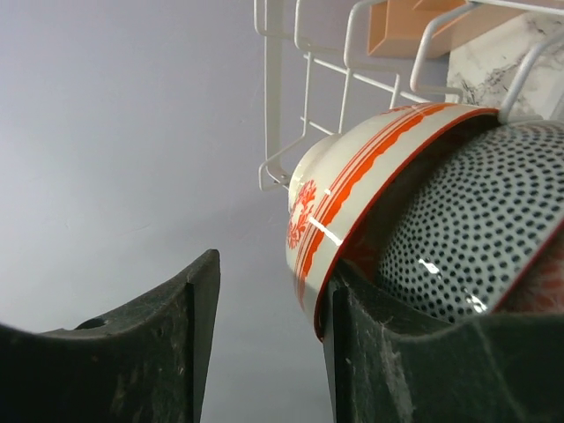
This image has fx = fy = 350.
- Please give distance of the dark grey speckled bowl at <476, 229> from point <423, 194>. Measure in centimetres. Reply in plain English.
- That's roughly 2.2 centimetres.
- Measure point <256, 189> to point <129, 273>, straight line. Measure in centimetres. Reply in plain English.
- Around 23.0 centimetres, point to point.
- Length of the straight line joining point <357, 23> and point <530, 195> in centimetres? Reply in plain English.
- It's about 43.1 centimetres.
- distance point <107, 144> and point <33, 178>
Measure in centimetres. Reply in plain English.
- I get 11.9 centimetres.
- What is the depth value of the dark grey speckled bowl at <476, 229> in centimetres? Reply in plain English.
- Roughly 8.8 centimetres from the viewpoint.
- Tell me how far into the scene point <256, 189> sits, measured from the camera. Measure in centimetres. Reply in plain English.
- It's 48.5 centimetres away.
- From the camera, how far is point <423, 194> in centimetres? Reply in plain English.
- The camera is 10.7 centimetres from point <423, 194>.
